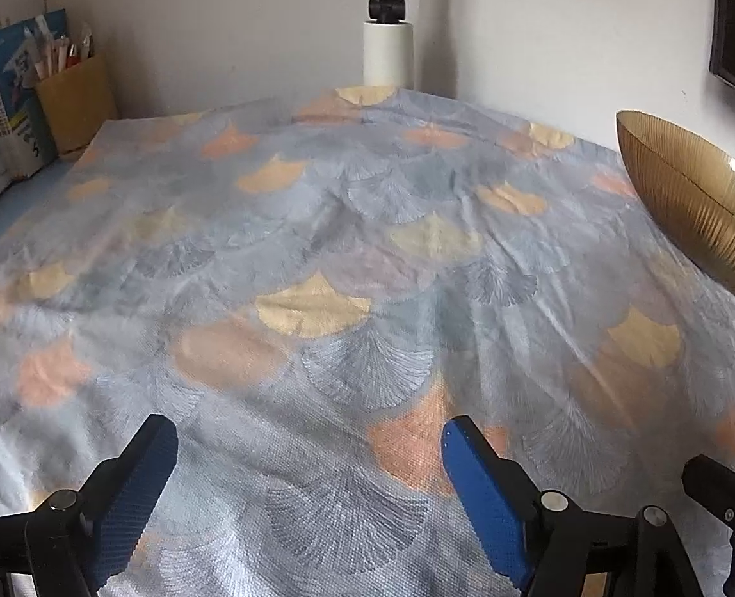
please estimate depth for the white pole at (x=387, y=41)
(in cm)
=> 28.3 centimeters
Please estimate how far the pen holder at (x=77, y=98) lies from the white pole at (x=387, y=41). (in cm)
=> 34.9 centimeters
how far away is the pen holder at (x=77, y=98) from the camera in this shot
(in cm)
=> 31.8 centimeters
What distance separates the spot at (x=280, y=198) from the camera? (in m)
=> 0.254 meters
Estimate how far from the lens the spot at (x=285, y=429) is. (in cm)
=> 14.0 centimeters
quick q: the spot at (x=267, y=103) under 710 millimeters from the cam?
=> Yes
